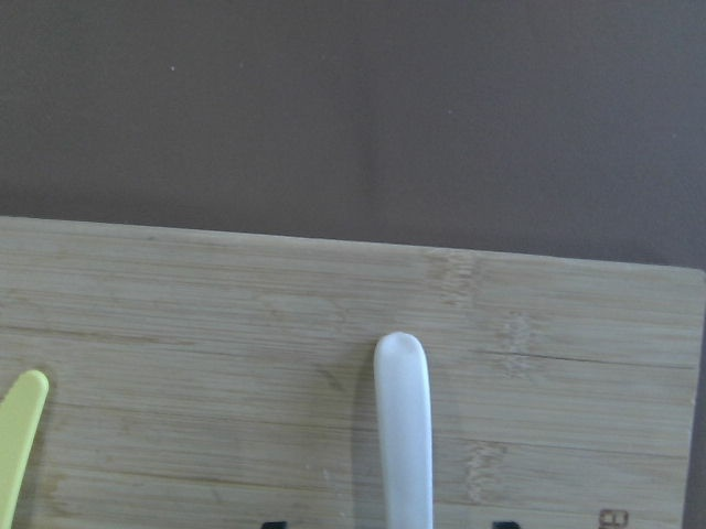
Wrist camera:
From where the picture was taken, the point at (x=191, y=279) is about 174 mm away.
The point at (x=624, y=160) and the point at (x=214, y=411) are 170 mm apart.
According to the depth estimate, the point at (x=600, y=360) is 172 mm from the camera.
